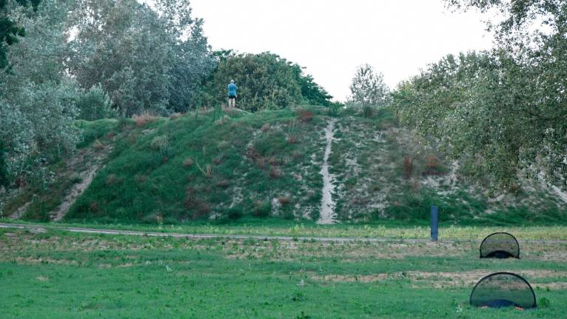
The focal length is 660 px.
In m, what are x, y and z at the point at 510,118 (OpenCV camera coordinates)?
(8.50, -1.55, 24.77)

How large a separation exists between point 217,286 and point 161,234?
14.7 metres

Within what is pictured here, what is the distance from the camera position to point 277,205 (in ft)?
151

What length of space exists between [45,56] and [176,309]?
2388 cm

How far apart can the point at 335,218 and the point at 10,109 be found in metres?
22.4

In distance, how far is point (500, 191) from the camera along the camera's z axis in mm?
29905

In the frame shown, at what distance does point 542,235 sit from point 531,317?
20176 millimetres

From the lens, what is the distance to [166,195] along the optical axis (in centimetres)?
4790

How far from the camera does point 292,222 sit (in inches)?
1678

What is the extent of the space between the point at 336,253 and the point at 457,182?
27033 mm

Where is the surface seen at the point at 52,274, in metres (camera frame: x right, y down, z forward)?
(-6.40, 3.19, 18.28)

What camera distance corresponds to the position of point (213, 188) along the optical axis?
4841 cm

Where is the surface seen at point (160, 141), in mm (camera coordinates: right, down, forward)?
(-10042, -1447, 53845)

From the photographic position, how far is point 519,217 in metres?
43.8

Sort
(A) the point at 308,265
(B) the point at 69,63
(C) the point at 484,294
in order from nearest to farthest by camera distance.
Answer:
(C) the point at 484,294 < (A) the point at 308,265 < (B) the point at 69,63

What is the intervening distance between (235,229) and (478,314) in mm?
23936

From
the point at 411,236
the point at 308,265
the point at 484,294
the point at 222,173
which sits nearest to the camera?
the point at 484,294

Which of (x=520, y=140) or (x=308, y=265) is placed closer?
(x=308, y=265)

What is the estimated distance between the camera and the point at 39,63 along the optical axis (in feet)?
107

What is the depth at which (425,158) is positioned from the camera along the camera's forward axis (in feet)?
165

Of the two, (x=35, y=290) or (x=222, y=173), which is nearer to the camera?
(x=35, y=290)

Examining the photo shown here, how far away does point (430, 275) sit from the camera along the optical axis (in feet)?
60.6

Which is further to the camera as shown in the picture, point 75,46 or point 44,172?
point 75,46
